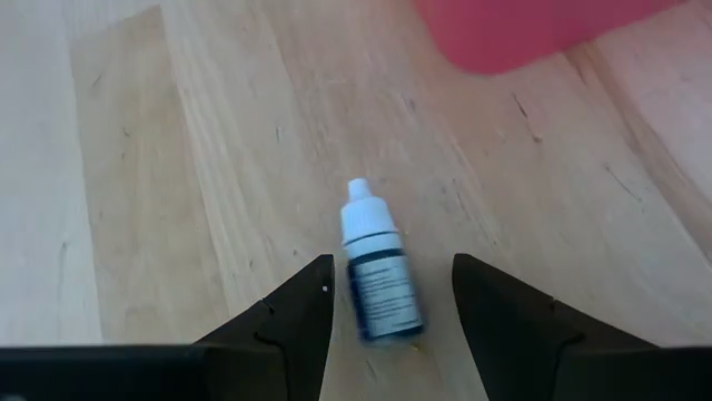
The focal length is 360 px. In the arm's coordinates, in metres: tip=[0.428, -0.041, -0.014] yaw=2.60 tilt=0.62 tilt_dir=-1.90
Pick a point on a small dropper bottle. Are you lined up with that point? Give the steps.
Small dropper bottle: pixel (376, 277)
Spot straight below the gripper: (392, 267)
Gap right in the image ≈ -0.003 m
Gap up in the image ≈ -0.004 m
Image right, in the arm's axes = (cos(yaw), sin(yaw)) = (cos(2.60), sin(2.60)) = (-0.857, 0.516)
Image up, in the arm's axes = (-sin(yaw), cos(yaw)) = (-0.516, -0.857)
Move = gap right * image right + gap up * image up = -0.003 * (-0.857, 0.516) + (-0.004) * (-0.516, -0.857) = (0.005, 0.002) m
Goal = tip + move = (0.428, -0.041) + (0.005, 0.002) = (0.433, -0.039) m
Length of the move = sqrt(0.005^2 + 0.002^2) = 0.005 m
Lined up (within 0.02 m)? 0.005 < 0.02, so yes
